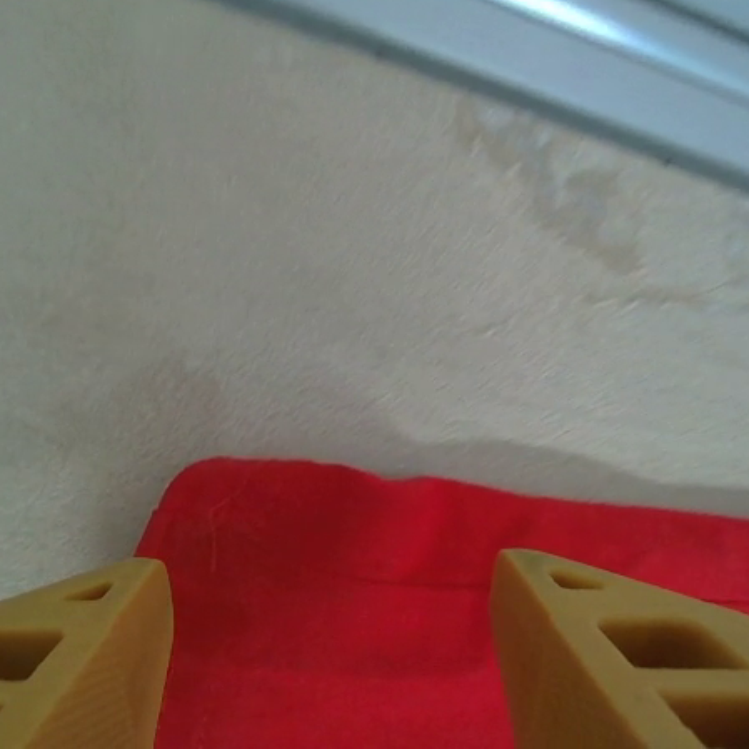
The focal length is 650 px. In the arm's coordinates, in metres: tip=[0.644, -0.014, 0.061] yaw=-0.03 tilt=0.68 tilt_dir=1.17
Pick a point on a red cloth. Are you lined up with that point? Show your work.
Red cloth: at (332, 586)
Going straight down, the gripper lands at: (282, 553)
Offset right in the image ≈ 0.010 m
Offset up in the image ≈ -0.007 m
Image right, in the arm's axes = (cos(yaw), sin(yaw)) = (cos(-0.03), sin(-0.03)) = (1.000, -0.030)
Image up, in the arm's axes = (-sin(yaw), cos(yaw)) = (0.030, 1.000)
Move = offset right × image right + offset up × image up = 0.010 × (1.000, -0.030) + (-0.007) × (0.030, 1.000) = (0.010, -0.007) m
Goal = tip + move = (0.644, -0.014) + (0.010, -0.007) = (0.654, -0.021) m
Distance to move = √(0.010² + (-0.007)²) = 0.012 m
Lined up (within 0.02 m)? 0.012 < 0.02, so yes
